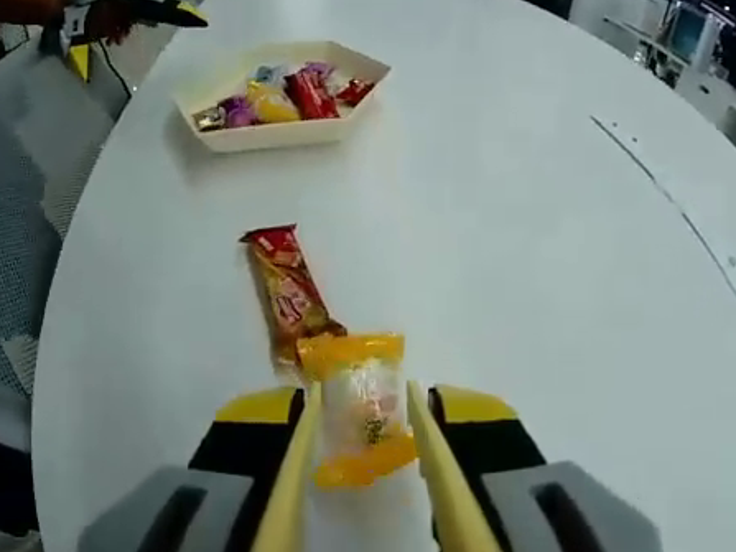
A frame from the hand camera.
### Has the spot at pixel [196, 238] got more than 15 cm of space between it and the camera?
Yes.

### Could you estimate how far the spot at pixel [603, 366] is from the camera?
Approx. 16.5 cm.

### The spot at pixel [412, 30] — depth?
Approx. 48.1 cm.

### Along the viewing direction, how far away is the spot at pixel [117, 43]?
Approx. 29.3 cm.

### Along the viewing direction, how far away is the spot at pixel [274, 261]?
Approx. 18.5 cm.

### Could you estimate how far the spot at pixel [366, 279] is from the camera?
Approx. 19.6 cm.

